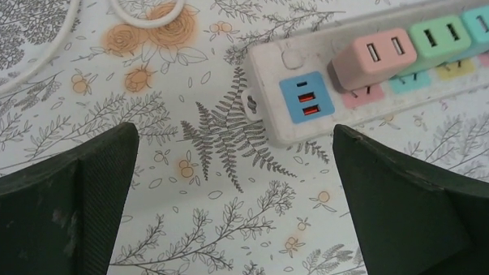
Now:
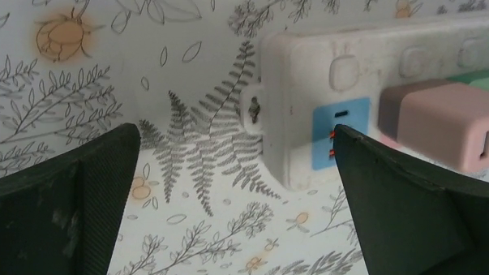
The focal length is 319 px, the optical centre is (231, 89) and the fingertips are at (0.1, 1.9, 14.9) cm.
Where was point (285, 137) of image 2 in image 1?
[266, 103]
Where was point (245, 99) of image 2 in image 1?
[243, 99]
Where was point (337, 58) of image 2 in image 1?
[284, 50]
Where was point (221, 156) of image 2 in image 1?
[238, 142]
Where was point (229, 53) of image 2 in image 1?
[228, 75]
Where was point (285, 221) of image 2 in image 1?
[309, 199]
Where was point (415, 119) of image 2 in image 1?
[343, 66]
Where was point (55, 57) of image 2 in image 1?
[134, 90]
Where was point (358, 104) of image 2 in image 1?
[311, 76]
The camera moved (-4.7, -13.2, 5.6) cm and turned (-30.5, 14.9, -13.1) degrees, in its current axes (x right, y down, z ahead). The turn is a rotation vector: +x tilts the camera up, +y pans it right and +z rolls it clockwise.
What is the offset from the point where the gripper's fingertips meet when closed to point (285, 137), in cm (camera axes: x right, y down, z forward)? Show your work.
Match in image 1: (266, 103)
Lens distortion: small
Corrected for the turn = (266, 103) rotated by (30.5, -14.9, 13.1) degrees = (197, -82)
Parallax in y = -82 - 137 = -219 px
Pixels from centre = -82 - 89 = -171 px
Depth = (focal length · move down - pixels from centre · move ahead) / parallax = (319 · (-13.2) - (-171) · 5.6) / (-219) = (-4210.8 - (-957.6)) / (-219) = -3253.2 / (-219) = 14.9 cm
Right of the camera = (x - centre x) · depth / focal length = (285 - 231) · 14.9 / 319 = 2.5 cm
Down from the camera = (y - centre y) · depth / focal length = (137 - 89) · 14.9 / 319 = 2.2 cm
Offset = (right, down, depth) - fingertips = (2.5, 2.2, 14.9) - (0.1, 1.9, 14.9) = (2.4, 0.3, 0.0) cm
Between the fingers? maybe
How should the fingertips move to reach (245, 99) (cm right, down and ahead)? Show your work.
Match in image 1: (243, 99)
Lens distortion: small
Corrected for the turn = (243, 99) rotated by (30.5, -14.9, 13.1) degrees = (172, -95)
Parallax in y = -95 - 99 = -194 px
Pixels from centre = -95 - 89 = -184 px
Depth = (focal length · move down - pixels from centre · move ahead) / parallax = (319 · (-13.2) - (-184) · 5.6) / (-194) = (-4210.8 - (-1030.4)) / (-194) = -3180.4 / (-194) = 16.4 cm
Right of the camera = (x - centre x) · depth / focal length = (245 - 231) · 16.4 / 319 = 0.7 cm
Down from the camera = (y - centre y) · depth / focal length = (99 - 89) · 16.4 / 319 = 0.5 cm
Offset = (right, down, depth) - fingertips = (0.7, 0.5, 16.4) - (0.1, 1.9, 14.9) = (0.6, -1.4, 1.5) cm
Between the fingers? no
